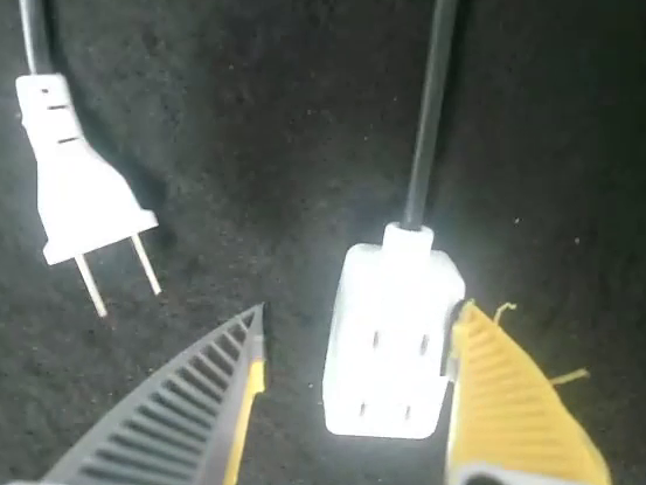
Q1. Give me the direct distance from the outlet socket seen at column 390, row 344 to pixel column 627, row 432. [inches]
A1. 3.7 inches

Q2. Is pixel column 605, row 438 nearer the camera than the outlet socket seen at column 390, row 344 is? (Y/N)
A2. N

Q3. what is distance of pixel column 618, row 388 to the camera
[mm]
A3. 157 millimetres

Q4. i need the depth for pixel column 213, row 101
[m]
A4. 0.122 metres

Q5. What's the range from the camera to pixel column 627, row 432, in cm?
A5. 16.4 centimetres

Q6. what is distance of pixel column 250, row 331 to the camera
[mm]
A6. 114 millimetres

